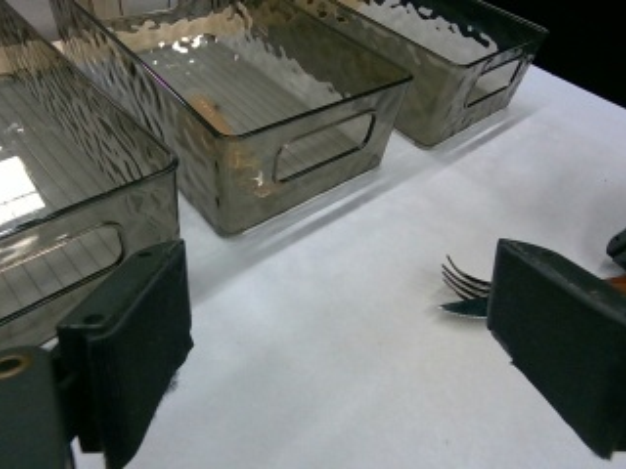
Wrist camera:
From the viewpoint of this photo, the fork seen at (464,282) is 267 millimeters away.
Pixel (284,208) is at a depth of 281 millimeters.
Comparing pixel (278,45) with pixel (151,391), the nearer to the camera is pixel (151,391).
Along the camera's viewing axis, pixel (398,251) is 280 millimeters out.
